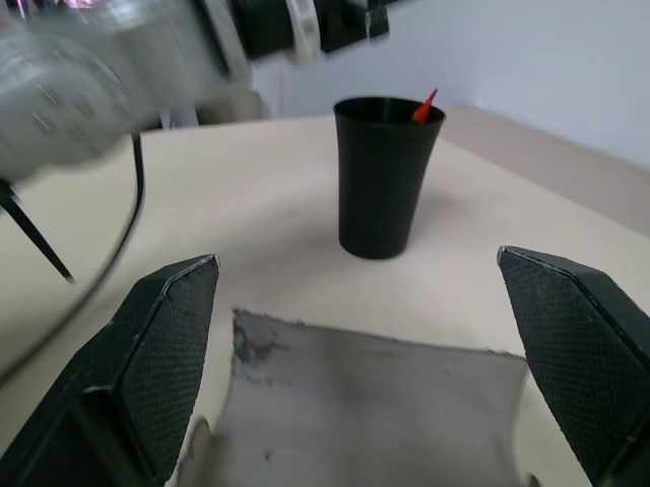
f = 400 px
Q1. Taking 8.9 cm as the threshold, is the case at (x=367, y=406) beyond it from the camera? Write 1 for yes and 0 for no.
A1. 1

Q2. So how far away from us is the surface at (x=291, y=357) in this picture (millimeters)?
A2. About 216 mm.

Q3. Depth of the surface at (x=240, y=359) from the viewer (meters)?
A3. About 0.219 m.

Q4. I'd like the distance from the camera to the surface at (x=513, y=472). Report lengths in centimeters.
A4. About 18.3 cm.

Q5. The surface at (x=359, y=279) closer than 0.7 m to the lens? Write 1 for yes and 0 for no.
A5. 1

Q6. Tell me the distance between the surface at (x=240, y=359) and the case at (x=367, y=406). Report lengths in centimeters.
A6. About 7.2 cm.

